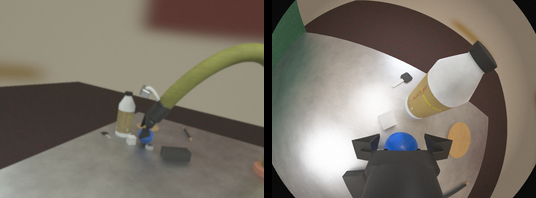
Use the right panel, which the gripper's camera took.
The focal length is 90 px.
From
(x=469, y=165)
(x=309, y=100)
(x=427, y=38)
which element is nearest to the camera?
(x=309, y=100)

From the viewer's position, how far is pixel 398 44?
4.659 ft

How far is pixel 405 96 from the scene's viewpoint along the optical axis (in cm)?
20.2

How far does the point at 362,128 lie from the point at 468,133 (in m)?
0.279

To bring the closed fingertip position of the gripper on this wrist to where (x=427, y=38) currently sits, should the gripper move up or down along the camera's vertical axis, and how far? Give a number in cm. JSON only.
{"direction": "up", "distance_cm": 147.4}

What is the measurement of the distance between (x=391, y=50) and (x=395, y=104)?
1.395m

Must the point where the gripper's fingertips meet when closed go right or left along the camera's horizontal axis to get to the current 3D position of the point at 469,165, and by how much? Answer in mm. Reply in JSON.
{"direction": "right", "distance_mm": 209}

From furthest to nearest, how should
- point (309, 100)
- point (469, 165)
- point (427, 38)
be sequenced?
point (427, 38) → point (469, 165) → point (309, 100)

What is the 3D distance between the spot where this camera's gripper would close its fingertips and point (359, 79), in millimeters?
150

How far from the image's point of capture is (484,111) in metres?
1.521

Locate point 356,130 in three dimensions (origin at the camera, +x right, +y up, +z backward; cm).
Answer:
(-9.0, -6.0, -15.2)

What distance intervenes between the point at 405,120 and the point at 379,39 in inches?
66.57

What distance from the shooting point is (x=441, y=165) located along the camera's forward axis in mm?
166

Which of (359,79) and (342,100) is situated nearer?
(342,100)

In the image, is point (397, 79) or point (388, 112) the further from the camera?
point (397, 79)

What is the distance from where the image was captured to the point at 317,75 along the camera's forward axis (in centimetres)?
15.8

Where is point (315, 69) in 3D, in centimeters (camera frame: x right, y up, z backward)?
(-24.6, 8.1, -15.9)

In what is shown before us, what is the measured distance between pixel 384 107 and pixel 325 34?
249.3cm

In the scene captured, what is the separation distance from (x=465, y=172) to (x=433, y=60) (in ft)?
5.479

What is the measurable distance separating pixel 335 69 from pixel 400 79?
0.170 meters

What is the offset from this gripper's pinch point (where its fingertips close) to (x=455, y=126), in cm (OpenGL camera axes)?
(13.9, -1.4, -7.1)

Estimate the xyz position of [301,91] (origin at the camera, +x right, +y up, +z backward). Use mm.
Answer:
(-271, 19, -130)

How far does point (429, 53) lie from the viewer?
5.079 feet

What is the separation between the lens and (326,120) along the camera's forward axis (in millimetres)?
138

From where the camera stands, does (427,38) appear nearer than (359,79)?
No

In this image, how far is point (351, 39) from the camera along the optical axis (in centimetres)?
122.8

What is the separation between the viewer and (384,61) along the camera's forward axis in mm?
220
